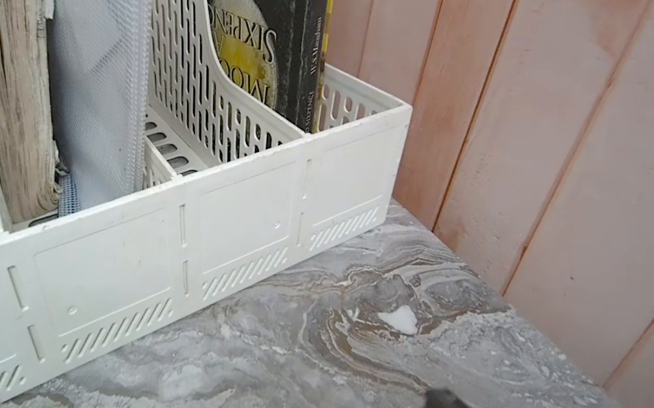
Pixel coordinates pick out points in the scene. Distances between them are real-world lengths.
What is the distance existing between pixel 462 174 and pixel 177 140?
23.1 centimetres

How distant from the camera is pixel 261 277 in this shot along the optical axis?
271mm

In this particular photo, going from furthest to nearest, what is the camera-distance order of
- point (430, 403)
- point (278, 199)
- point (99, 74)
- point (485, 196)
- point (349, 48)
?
point (349, 48) → point (485, 196) → point (278, 199) → point (99, 74) → point (430, 403)

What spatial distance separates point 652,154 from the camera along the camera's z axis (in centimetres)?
25.4

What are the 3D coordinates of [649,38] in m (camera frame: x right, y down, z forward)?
(0.146, -0.074, 0.245)

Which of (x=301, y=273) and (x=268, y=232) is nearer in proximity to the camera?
(x=268, y=232)

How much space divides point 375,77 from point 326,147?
16.9 centimetres

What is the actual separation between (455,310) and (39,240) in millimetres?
244

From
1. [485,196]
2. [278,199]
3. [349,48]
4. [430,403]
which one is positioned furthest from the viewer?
[349,48]

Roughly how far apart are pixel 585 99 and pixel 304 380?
0.21 metres

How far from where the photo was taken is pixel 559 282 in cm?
30.1

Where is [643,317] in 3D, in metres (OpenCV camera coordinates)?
(0.150, 0.051, 0.268)

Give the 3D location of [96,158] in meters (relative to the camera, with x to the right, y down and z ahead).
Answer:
(-0.137, -0.025, 0.234)

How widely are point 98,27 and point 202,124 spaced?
16.2 centimetres

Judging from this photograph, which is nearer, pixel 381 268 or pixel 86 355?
pixel 86 355

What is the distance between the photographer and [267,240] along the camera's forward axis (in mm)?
256

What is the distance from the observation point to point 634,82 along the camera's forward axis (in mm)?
254

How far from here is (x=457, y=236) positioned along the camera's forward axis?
13.97 inches

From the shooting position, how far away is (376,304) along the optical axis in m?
0.29

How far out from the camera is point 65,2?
0.20m

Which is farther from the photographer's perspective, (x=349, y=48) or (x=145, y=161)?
(x=349, y=48)

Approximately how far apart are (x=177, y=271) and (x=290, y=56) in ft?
0.45

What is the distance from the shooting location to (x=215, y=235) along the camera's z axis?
0.744 ft
